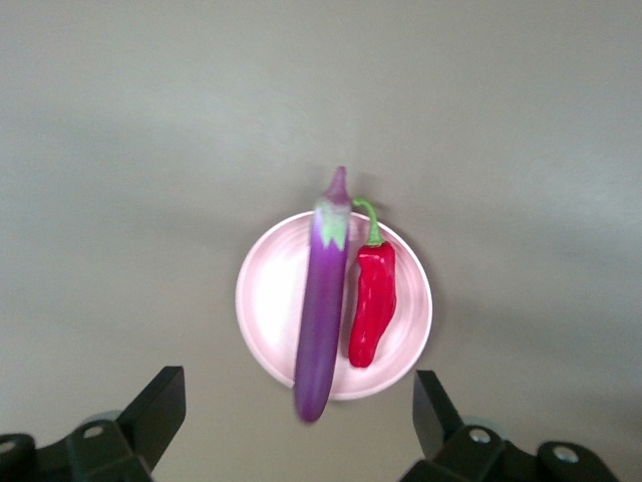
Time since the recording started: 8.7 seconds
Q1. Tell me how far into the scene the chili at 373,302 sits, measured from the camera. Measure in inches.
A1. 14.5

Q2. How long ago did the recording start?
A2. The recording started 8.7 seconds ago.

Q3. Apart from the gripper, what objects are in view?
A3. A pink plate, a purple eggplant and a red chili

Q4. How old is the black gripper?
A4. The photo can't show how old the gripper is.

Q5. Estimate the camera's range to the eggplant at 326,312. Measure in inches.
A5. 14.2

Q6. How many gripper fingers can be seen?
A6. Two fingers

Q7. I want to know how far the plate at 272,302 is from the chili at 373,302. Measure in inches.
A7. 4.5

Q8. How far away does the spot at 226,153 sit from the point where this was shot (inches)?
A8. 16.2

